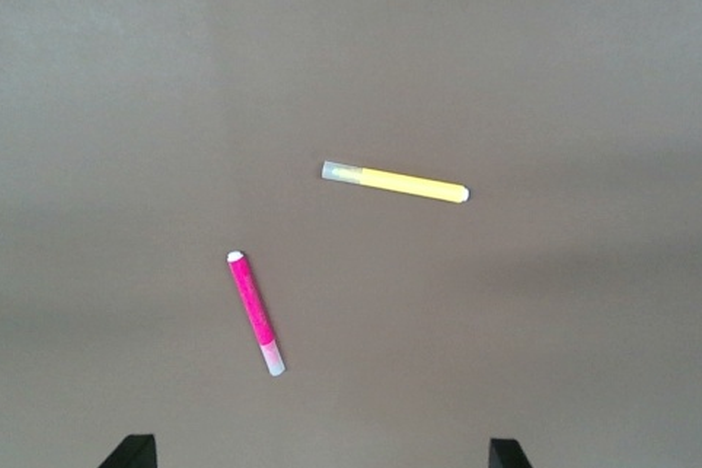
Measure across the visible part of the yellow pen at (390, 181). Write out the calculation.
True span ≈ 13.2 cm
Endpoints: (324, 169), (468, 195)
Span in pixels = √((468 - 324)² + (195 - 169)²) = 146 px
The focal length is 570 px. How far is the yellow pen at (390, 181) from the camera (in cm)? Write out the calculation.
Depth = focal length · true span / span in pixels = 570 · 13.2 / 146 = 51.5 cm
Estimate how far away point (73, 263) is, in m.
0.545
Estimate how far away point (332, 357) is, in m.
0.566
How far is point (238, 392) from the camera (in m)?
0.582
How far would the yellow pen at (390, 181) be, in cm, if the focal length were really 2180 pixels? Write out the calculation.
Depth = focal length · true span / span in pixels = 2180 · 13.2 / 146 = 197.1 cm
